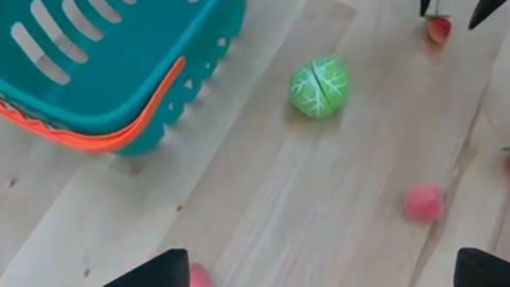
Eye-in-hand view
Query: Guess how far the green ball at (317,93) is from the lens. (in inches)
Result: 14.7 in.
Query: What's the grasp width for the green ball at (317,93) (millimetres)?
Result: 48 mm.
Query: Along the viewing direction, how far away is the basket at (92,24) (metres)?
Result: 0.426 m.
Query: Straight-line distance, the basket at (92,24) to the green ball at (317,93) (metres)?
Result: 0.225 m.
